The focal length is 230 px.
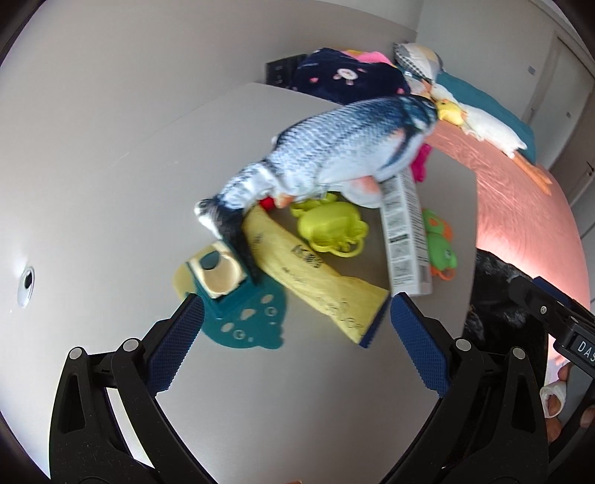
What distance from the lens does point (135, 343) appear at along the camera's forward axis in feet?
0.20

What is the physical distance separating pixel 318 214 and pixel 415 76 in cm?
175.7

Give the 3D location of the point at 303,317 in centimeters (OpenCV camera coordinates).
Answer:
(0.4, 6.1, 16.9)

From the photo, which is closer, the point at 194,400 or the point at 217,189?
the point at 194,400

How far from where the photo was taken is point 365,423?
0.12 m

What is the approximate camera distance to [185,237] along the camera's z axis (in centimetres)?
20.0

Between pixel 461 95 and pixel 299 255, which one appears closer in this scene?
pixel 299 255

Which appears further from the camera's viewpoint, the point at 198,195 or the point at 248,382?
the point at 198,195

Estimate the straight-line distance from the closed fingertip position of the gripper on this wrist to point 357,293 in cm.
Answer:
4.9

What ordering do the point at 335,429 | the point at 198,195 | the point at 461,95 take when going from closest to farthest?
the point at 335,429 → the point at 198,195 → the point at 461,95

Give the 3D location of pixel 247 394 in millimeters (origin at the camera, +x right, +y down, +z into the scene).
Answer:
(-37, 112, 133)

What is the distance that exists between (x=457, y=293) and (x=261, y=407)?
0.20 m

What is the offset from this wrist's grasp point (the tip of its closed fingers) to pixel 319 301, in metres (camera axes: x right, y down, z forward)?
(0.015, 0.011, 0.028)

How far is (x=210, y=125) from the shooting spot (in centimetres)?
30.9

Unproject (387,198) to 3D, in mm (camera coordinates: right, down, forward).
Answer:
(77, -34, 186)

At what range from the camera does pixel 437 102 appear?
1032 millimetres

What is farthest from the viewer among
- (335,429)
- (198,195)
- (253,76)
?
(253,76)

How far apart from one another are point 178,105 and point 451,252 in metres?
0.45

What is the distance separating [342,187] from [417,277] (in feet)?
0.30

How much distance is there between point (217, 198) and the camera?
18.2cm

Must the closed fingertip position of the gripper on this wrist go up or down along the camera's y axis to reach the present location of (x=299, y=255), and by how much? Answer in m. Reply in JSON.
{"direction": "up", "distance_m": 0.021}

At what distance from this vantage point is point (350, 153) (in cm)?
16.1

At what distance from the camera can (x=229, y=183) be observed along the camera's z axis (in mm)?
184

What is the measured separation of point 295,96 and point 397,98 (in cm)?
27.2

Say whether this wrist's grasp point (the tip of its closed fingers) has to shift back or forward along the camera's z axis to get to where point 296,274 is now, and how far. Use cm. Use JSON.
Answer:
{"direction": "forward", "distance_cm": 3.4}

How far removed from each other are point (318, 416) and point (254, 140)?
1.024 ft

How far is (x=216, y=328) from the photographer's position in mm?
158
